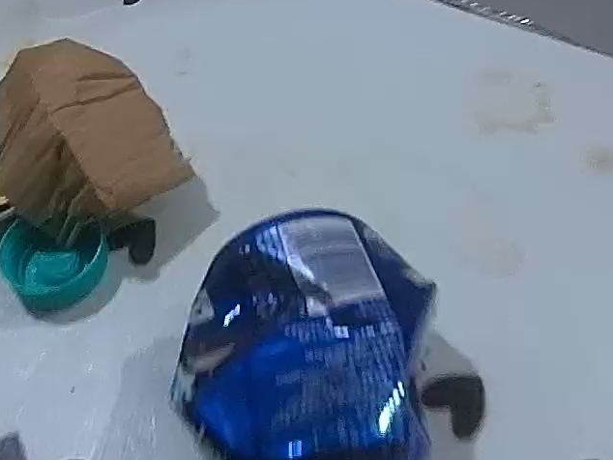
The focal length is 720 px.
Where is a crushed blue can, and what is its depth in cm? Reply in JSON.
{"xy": [314, 364], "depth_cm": 21.6}
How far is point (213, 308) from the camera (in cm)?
24.4
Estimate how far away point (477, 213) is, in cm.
32.5
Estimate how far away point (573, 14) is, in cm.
68.6
